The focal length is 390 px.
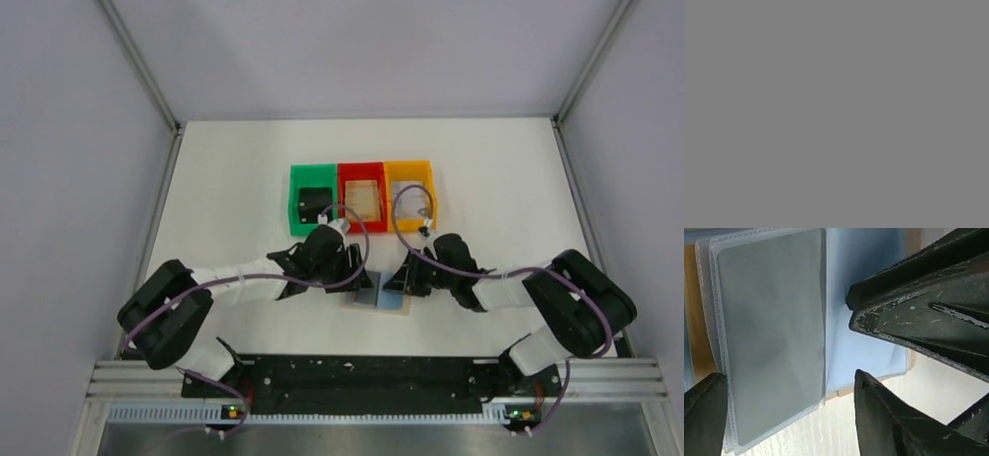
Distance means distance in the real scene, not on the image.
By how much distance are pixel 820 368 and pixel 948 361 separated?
0.06 m

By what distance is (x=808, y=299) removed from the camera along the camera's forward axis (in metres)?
0.17

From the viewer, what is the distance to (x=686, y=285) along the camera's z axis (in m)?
0.14

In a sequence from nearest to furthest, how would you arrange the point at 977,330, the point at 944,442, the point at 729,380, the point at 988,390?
the point at 944,442 < the point at 729,380 < the point at 977,330 < the point at 988,390

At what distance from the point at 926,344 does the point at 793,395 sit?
67mm

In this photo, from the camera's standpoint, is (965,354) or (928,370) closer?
(965,354)

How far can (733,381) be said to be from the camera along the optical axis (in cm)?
16.0

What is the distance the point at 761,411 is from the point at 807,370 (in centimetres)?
3.0

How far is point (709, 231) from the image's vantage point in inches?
5.37

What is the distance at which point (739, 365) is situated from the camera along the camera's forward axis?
0.523 ft

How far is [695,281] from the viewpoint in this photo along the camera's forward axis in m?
0.14

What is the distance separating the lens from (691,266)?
134 millimetres

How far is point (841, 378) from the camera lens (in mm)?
215

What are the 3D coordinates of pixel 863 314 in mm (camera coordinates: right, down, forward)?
(12, -12, 174)

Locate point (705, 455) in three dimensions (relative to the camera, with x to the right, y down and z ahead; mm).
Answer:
(-37, 33, 107)

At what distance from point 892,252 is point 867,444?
0.12 metres

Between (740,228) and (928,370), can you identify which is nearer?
(740,228)

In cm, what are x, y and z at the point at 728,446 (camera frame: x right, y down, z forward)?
(-5.0, 4.8, 17.4)

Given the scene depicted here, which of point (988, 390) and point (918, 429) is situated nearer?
point (918, 429)

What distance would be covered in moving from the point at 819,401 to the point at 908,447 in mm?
127

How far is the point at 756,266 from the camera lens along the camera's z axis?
0.15m

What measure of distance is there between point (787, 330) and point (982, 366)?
0.09 metres

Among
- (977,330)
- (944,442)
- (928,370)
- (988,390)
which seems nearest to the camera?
(944,442)
